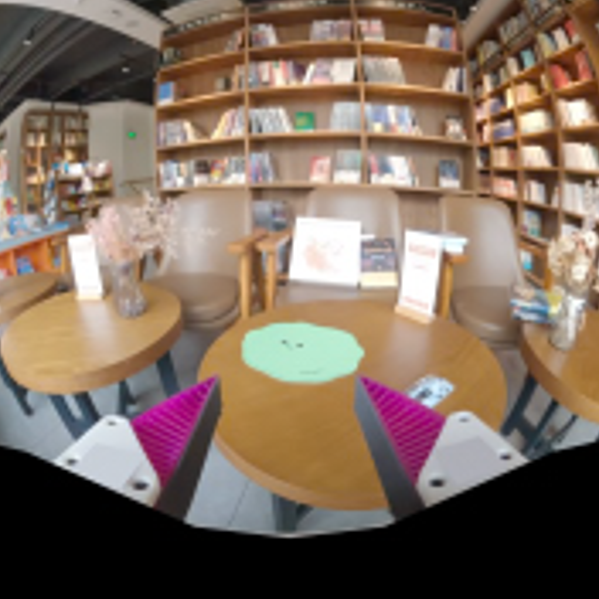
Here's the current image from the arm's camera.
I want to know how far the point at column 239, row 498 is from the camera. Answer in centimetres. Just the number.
73.3
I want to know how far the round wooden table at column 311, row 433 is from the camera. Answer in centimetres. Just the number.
40.5
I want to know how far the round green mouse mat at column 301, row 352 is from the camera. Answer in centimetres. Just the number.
60.7
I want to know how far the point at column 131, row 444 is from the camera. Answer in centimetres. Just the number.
8.4
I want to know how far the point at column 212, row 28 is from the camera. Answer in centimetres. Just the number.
155.7
